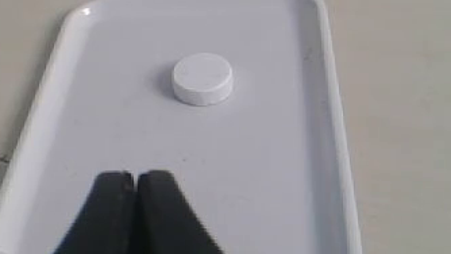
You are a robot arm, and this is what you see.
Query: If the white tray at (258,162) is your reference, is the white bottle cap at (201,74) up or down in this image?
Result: up
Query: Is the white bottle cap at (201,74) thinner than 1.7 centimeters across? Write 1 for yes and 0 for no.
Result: 0
